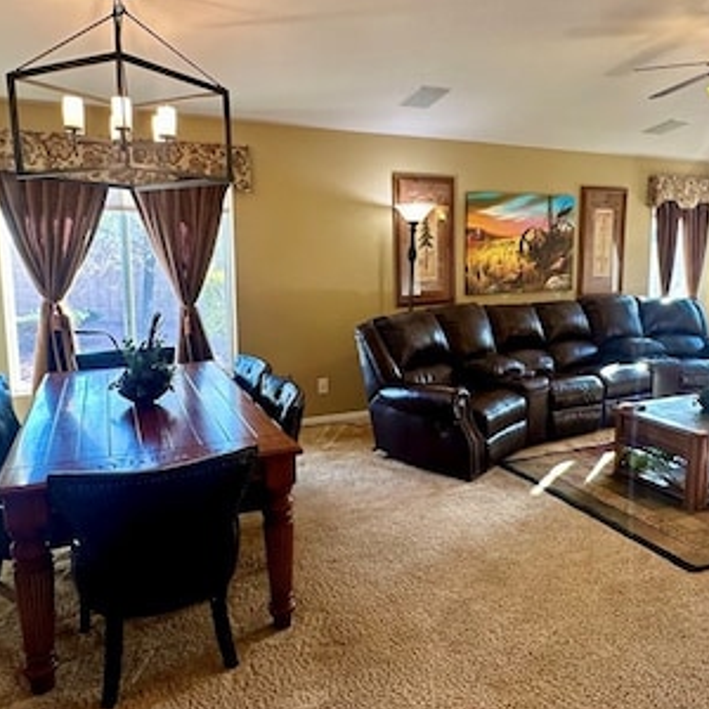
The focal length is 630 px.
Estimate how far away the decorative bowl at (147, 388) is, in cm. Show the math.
Opposite edges: (114, 385), (172, 385)
True size ≈ 26.7 cm
Size in pixels = 172 - 114 = 58 px
Depth = focal length · true size / size in pixels = 630 · 26.7 / 58 = 290.0 cm
